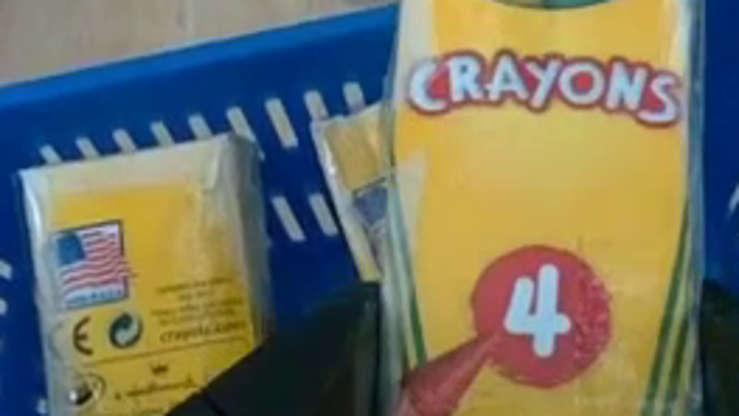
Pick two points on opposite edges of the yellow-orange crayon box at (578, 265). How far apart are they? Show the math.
Real size ≈ 3.3 cm
Endpoints: (389, 264), (698, 267)
Apparent size = √((698 − 389)² + (267 − 264)²) = 309 px
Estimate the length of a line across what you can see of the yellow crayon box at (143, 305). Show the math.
Real size ≈ 3.6 cm
Endpoints: (40, 318), (265, 291)
Apparent size = √((265 − 40)² + (318 − 291)²) = 227 px
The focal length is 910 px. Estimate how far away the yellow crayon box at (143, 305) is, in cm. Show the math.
Depth = focal length × real size ÷ apparent size = 910 × 3.6 ÷ 227 = 14.4 cm
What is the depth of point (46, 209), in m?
0.146
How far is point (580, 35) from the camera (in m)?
0.102
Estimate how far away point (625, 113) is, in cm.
9.9
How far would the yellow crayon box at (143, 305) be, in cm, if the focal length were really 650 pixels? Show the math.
Depth = focal length × real size ÷ apparent size = 650 × 3.6 ÷ 227 = 10.3 cm
